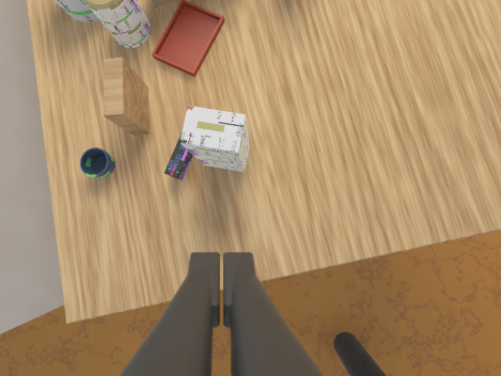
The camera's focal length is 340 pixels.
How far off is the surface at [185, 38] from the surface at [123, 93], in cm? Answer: 18.2
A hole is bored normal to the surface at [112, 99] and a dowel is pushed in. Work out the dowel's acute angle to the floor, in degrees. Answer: 90
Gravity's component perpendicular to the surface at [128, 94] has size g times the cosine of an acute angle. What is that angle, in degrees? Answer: 90
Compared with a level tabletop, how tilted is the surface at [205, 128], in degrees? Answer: 0
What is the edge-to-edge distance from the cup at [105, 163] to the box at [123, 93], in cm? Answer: 4.5
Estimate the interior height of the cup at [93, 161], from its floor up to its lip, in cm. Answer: 3.6
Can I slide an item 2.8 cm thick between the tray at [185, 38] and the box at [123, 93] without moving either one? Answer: yes
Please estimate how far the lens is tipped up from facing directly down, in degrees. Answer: 5
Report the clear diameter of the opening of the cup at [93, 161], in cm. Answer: 4.1
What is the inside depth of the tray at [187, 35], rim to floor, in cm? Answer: 1.0
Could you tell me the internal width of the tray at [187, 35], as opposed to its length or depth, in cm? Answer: 7.2
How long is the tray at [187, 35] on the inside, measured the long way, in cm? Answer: 10.3
